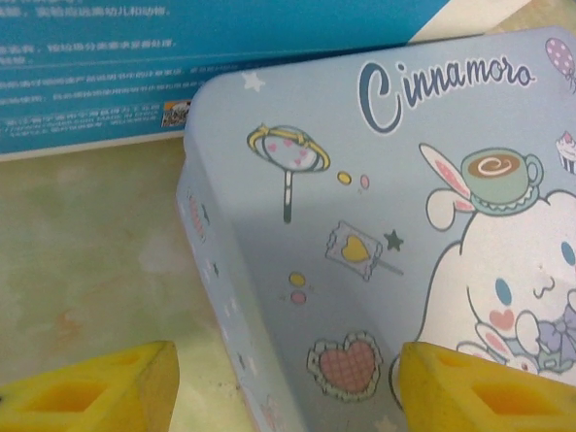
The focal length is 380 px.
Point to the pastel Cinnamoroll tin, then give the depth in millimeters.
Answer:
(410,198), 109 millimeters

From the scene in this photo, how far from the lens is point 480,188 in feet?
0.391

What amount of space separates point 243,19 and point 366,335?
8.4 cm

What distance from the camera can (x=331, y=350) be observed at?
9.0cm

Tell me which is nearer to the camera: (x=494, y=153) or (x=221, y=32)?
(x=221, y=32)

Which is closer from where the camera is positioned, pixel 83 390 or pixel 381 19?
pixel 83 390

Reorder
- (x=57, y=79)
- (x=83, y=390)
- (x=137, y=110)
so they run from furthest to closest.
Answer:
(x=137, y=110) > (x=57, y=79) > (x=83, y=390)

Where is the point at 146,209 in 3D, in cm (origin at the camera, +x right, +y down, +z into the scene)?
(-5.8, -0.3, 15.5)

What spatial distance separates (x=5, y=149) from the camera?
12.3cm

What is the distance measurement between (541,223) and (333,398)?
0.092m

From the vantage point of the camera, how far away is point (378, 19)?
114 mm

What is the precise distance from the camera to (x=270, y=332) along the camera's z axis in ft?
0.284

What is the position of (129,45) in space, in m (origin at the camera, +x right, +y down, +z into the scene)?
(-0.038, -0.041, 0.091)

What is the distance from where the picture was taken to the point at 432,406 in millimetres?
76

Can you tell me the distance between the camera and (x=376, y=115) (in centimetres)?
11.1

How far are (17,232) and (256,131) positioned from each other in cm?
10.3

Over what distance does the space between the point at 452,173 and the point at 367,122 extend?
3.1 cm

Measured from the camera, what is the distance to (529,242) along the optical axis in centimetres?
12.2
